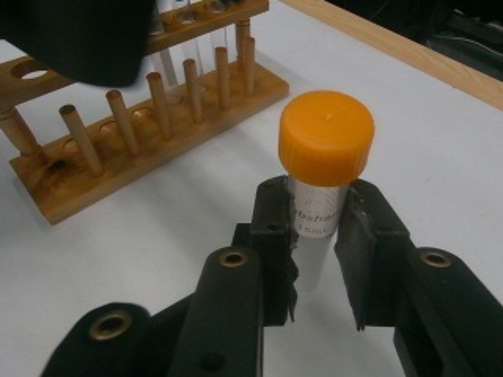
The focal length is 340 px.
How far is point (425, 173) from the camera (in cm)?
29.6
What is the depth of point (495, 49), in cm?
169.9
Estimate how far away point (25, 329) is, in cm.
19.8
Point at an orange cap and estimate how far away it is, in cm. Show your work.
Location: (326, 124)
Endpoints: (326, 91), (326, 186)
Apparent span = 186 − 91 = 95 px
Actual span ≈ 1.7 cm
Depth = focal length × actual span / apparent span = 340 × 1.7 / 95 = 6.1 cm
